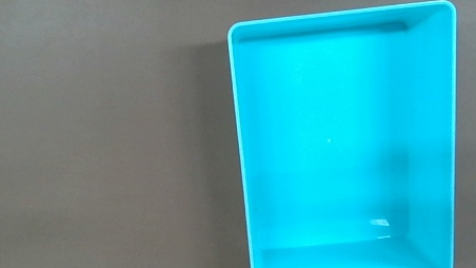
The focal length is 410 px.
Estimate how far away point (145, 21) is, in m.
0.531
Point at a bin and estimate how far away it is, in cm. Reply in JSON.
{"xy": [346, 148], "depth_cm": 55.6}
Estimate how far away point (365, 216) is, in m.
0.574
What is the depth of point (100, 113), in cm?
55.6
